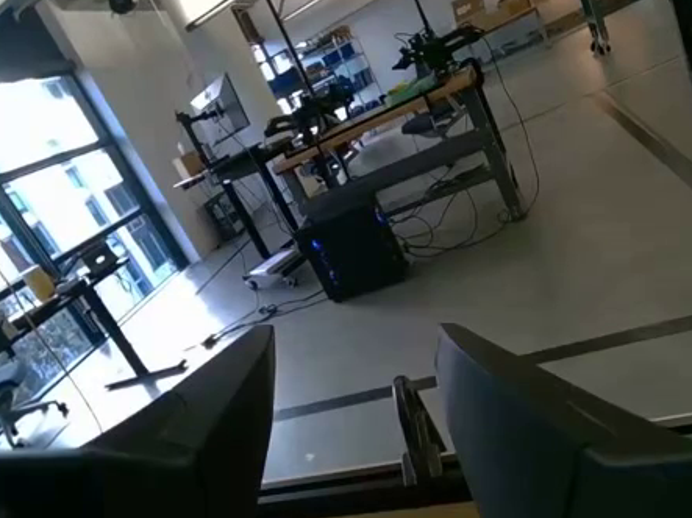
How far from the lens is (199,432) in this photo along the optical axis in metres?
0.061

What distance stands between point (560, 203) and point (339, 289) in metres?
1.308

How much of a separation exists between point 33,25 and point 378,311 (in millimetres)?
3936

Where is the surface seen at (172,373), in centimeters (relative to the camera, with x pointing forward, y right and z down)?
(301.6, -106.0, 70.1)

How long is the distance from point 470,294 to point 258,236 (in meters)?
2.253

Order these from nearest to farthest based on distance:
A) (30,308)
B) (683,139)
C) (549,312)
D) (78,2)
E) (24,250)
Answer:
(549,312) → (30,308) → (683,139) → (24,250) → (78,2)

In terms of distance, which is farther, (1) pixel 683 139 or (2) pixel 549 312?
(1) pixel 683 139

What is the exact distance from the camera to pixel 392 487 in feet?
1.113

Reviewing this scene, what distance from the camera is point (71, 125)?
4.345 m

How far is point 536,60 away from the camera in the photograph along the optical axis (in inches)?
188.26

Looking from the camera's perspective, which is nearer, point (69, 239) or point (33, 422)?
point (33, 422)

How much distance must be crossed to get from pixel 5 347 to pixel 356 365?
1.542 metres

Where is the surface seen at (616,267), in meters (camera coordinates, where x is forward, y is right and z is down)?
(2.067, 1.066, 0.034)

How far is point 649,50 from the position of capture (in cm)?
424.0

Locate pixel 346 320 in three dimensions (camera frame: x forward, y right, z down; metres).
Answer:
(2.672, -0.005, 0.325)

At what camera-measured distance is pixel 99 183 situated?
4.476 meters

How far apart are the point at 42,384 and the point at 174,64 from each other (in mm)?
3317

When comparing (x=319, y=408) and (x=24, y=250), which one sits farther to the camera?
(x=24, y=250)

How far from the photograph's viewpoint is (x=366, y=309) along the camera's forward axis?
270.5 centimetres

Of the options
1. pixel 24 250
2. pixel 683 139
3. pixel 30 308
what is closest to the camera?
pixel 30 308

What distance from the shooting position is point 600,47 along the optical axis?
467.5 cm

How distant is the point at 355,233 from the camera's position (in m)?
2.862

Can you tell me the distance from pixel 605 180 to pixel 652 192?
367 mm
